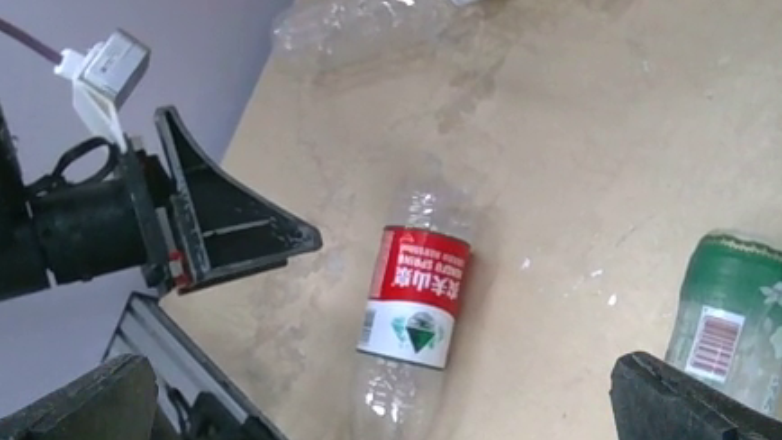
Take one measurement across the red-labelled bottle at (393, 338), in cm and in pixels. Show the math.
Real size ≈ 6.1 cm
Endpoints: (362, 332), (448, 350)
Size in pixels = sqrt((448 - 362)^2 + (350 - 332)^2) = 88 px
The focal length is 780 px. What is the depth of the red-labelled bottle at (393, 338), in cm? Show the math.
Depth = focal length * real size / size in pixels = 780 * 6.1 / 88 = 54.1 cm
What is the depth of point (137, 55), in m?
0.473
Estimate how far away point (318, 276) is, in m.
0.684
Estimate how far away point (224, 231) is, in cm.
45.3
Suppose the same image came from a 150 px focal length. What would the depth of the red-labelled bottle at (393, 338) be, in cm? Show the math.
Depth = focal length * real size / size in pixels = 150 * 6.1 / 88 = 10.4 cm
